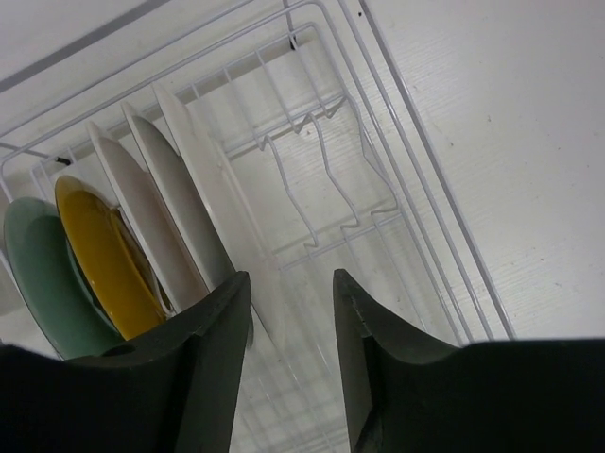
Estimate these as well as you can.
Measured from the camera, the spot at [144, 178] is 184 millimeters away.
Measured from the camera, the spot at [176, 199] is 161 millimeters away.
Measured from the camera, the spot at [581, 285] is 327 millimeters away.
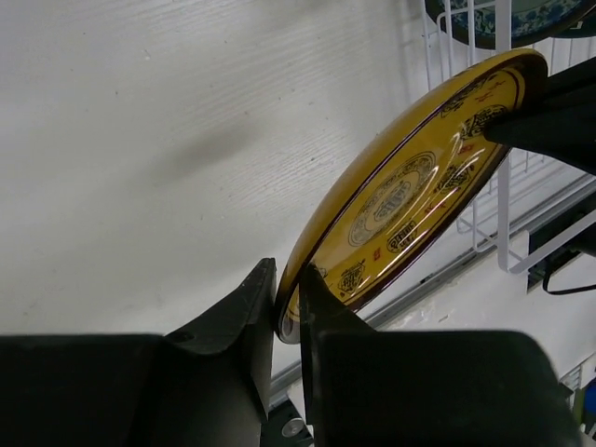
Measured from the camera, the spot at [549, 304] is 645 millimeters away.
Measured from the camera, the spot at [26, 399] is 31 millimeters away.
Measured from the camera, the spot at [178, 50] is 251 millimeters away.
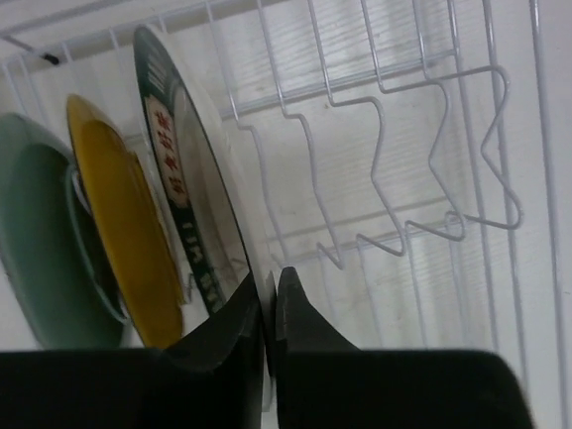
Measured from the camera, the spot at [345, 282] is 297 millimeters away.
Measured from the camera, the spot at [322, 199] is 283 millimeters away.
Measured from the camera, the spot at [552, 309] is 301 millimeters away.
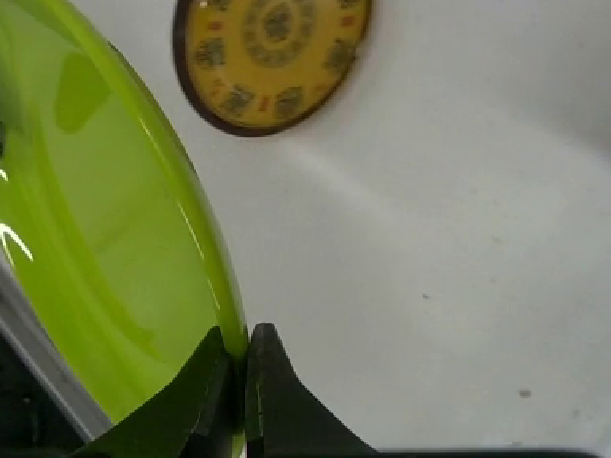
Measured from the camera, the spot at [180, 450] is 74 millimeters away.
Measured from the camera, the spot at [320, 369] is 379 millimeters away.
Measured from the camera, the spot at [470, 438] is 331 millimeters away.
